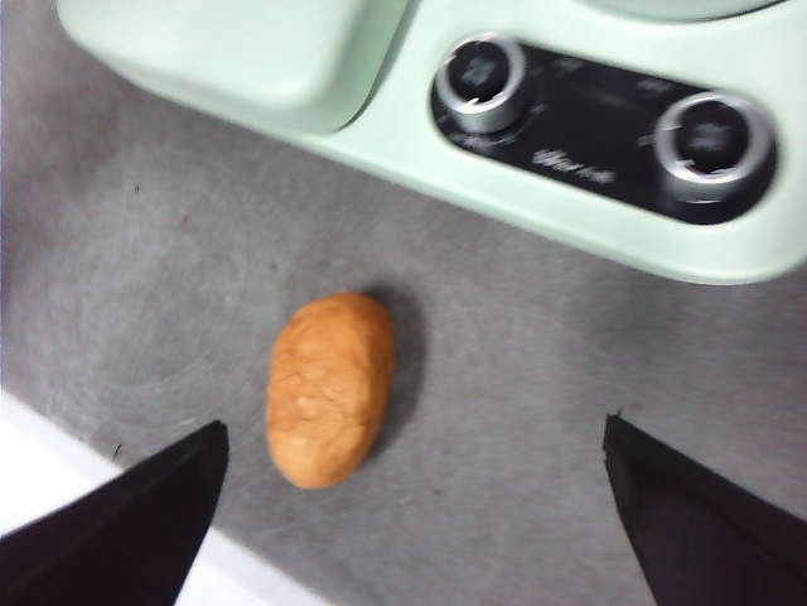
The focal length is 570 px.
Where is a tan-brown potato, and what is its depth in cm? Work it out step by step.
Position in the image: (330, 390)
Opposite edges: (313, 487), (343, 294)
Apparent size = √((343 − 313)² + (487 − 294)²) = 195 px
Physical size ≈ 8.7 cm
Distance = focal length × physical size ÷ apparent size = 570 × 8.7 ÷ 195 = 25.4 cm
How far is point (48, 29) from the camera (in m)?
0.398
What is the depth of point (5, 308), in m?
0.373
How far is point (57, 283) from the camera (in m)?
0.363
